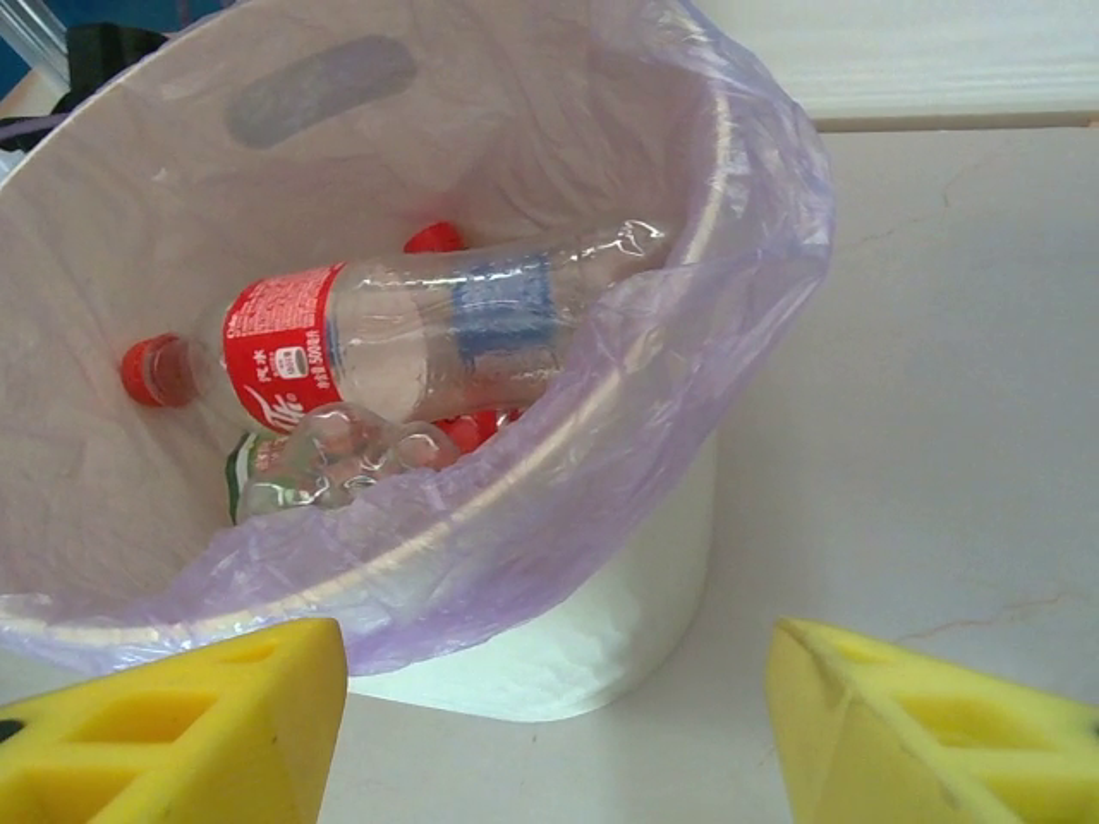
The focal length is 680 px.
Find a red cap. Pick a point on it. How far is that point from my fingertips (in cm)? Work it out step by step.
Where the fingertips would meet: pixel (555, 653), depth ≈ 9.4 cm
Red cap: pixel (437, 239), depth ≈ 35.0 cm
Forward = object depth − fingertip depth = 35.0 − 9.4 = 25.6 cm
Right of the fingertips ≈ -5.8 cm
Down from the fingertips ≈ -12.3 cm
Straight-line distance = √(forward² + right² + down²) = √(25.6² + (-5.8)² + (-12.3)²) = 29.0 cm
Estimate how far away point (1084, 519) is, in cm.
36.6
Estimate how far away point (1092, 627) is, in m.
0.340
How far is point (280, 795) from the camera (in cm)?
7.5
